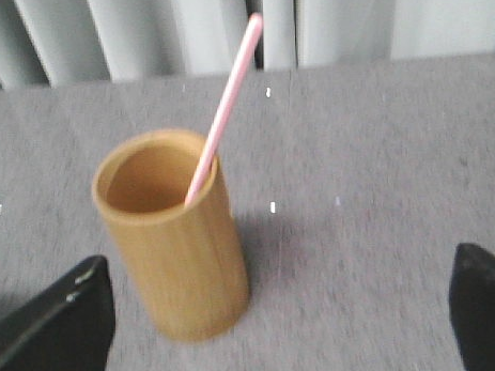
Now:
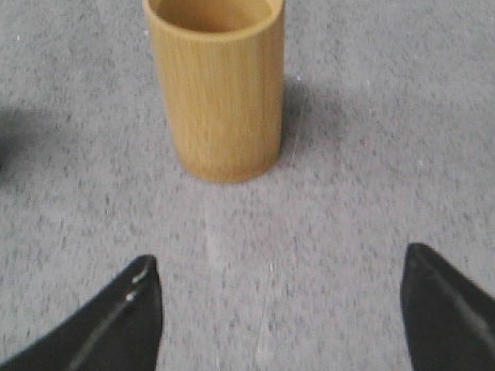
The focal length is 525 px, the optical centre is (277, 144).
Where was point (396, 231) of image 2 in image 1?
[387, 363]
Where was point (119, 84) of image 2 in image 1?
[106, 248]
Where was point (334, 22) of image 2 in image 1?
[299, 145]
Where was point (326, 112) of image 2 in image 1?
[303, 240]
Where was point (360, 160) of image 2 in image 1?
[342, 287]
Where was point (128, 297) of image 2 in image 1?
on the gripper
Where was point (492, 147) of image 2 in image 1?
hidden
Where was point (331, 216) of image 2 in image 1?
[322, 353]
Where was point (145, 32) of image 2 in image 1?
hidden
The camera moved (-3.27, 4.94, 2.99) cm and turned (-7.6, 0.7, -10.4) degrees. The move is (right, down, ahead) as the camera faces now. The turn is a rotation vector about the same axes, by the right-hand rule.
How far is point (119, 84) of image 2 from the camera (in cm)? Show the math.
Same point in image 1: (106, 248)
Lens distortion: small
With the camera's turn undone = (106, 248) rotated by (7.6, -0.7, 10.4) degrees = (92, 145)
Shift in y = 145 - 84 = 61 px
Pixels from centre = 145 - 144 = 1 px
Depth = (focal length * move down - pixels from centre * move ahead) / shift = (525 * 4.94 - 1 * 2.99) / 61 = (2593.5 - 2.99) / 61 = 2590.51 / 61 = 42.5 cm
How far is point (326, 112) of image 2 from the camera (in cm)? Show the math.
Same point in image 1: (303, 240)
Lens distortion: small
With the camera's turn undone = (303, 240) rotated by (7.6, -0.7, 10.4) degrees = (285, 172)
Shift in y = 172 - 112 = 60 px
Pixels from centre = 172 - 144 = 28 px
Depth = (focal length * move down - pixels from centre * move ahead) / shift = (525 * 4.94 - 28 * 2.99) / 60 = (2593.5 - 83.72) / 60 = 2509.78 / 60 = 41.8 cm
